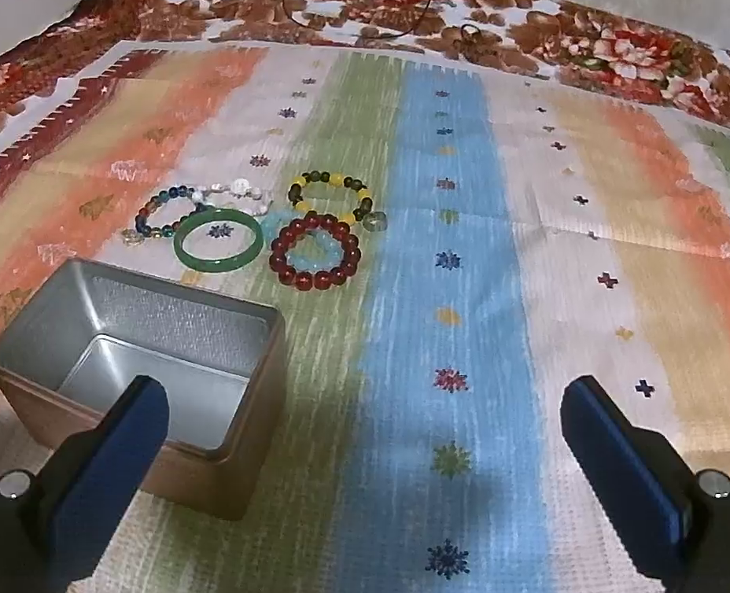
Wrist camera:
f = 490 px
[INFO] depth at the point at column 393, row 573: 21.2 cm.
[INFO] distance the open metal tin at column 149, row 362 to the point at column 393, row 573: 19.7 cm.
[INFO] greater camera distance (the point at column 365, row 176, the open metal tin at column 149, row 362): The point at column 365, row 176.
